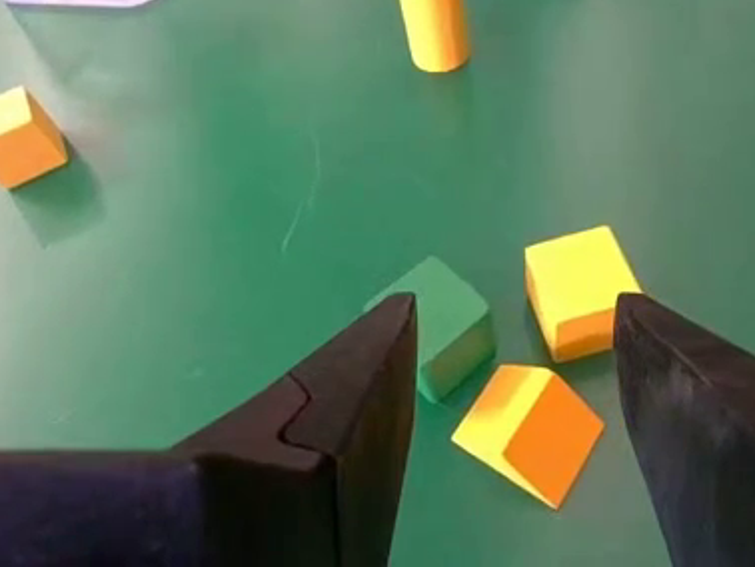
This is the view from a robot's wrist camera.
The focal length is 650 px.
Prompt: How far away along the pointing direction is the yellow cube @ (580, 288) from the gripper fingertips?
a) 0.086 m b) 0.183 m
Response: a

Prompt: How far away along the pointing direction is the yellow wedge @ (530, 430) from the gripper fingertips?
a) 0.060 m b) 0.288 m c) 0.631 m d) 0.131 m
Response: a

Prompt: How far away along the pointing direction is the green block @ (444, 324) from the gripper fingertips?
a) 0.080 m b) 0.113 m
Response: a

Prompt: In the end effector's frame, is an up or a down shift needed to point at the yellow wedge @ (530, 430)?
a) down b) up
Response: a

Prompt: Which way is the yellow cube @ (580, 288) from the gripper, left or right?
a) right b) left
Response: a

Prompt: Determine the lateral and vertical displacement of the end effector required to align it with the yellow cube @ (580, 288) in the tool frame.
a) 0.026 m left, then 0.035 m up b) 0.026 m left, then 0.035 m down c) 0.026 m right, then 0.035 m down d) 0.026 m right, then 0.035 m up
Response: c

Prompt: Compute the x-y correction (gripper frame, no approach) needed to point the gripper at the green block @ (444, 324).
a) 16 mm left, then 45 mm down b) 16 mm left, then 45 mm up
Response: a

